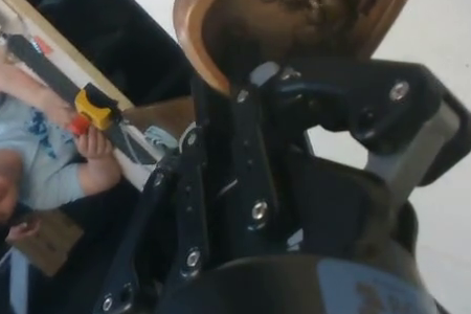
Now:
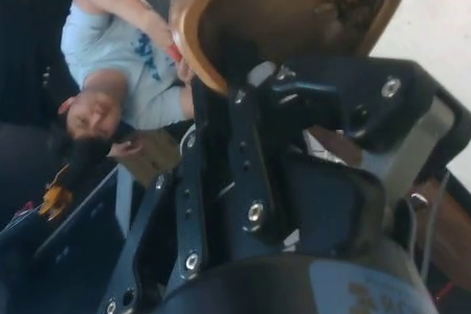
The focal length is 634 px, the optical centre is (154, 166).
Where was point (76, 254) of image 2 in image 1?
out of view
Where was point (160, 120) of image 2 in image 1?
[58, 199]
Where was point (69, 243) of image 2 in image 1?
out of view
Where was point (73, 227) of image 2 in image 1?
out of view
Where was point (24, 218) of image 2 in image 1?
out of view
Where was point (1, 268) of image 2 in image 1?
out of view
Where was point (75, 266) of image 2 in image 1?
out of view
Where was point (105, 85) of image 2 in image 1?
out of view
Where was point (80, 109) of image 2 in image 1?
out of view
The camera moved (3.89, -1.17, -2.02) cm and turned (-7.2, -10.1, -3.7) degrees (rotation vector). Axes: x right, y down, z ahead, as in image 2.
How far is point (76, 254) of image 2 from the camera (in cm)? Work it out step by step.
In image 1: out of view, so can't triangulate
Depth ≈ 409.7 cm
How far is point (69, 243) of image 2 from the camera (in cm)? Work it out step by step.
In image 1: out of view, so can't triangulate
Depth ≈ 438.9 cm
